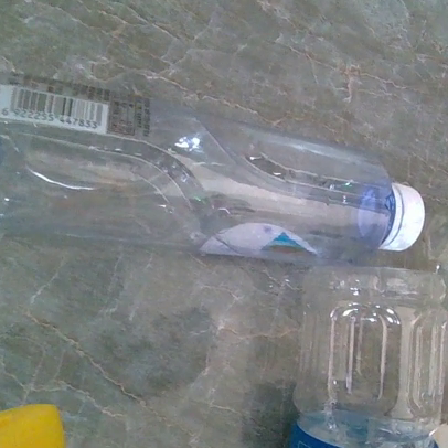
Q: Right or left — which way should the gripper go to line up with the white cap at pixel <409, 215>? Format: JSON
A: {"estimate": "right"}
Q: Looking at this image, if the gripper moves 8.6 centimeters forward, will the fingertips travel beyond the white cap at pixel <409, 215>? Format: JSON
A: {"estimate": false}
